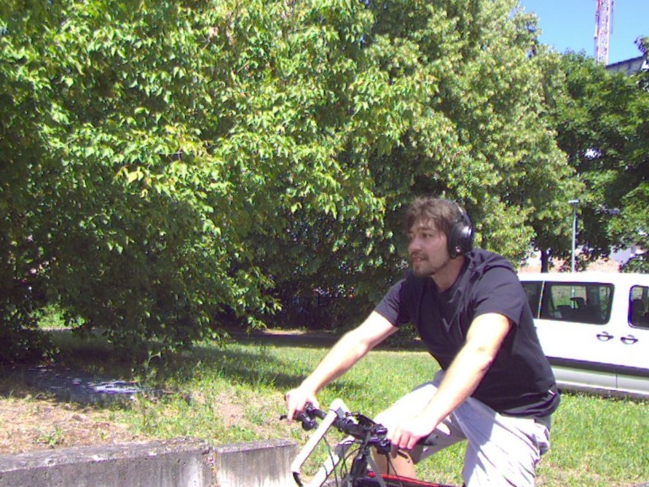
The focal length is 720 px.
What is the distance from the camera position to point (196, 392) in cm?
531

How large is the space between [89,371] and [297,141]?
8.38 ft

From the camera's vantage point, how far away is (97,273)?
730 cm

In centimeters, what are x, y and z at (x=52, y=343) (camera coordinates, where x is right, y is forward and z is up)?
(-301, 752, -105)

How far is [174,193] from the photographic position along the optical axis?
617 centimetres

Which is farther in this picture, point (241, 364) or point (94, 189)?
point (241, 364)

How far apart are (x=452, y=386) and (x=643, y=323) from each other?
855 cm

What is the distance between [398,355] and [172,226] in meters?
3.84

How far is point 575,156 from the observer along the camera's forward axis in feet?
94.9

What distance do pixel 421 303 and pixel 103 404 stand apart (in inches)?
97.5

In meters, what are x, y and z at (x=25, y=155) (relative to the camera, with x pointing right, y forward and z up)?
(-2.05, 4.72, 0.59)

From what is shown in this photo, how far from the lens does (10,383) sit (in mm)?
4837

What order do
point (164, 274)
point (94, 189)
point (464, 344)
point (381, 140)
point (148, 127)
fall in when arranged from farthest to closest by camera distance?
point (164, 274) > point (381, 140) > point (94, 189) > point (148, 127) > point (464, 344)

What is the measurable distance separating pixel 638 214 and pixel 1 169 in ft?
79.9

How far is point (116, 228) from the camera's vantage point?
22.0 feet

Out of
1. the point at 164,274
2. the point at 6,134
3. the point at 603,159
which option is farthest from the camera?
the point at 603,159

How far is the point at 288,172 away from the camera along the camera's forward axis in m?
6.64

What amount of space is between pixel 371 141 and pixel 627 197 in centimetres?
2190

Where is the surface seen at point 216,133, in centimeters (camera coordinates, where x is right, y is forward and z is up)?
(-93, 615, 90)

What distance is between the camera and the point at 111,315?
7040mm

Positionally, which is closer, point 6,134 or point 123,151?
point 123,151

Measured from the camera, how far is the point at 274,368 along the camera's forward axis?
8.11 meters

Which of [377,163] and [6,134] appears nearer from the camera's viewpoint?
[6,134]
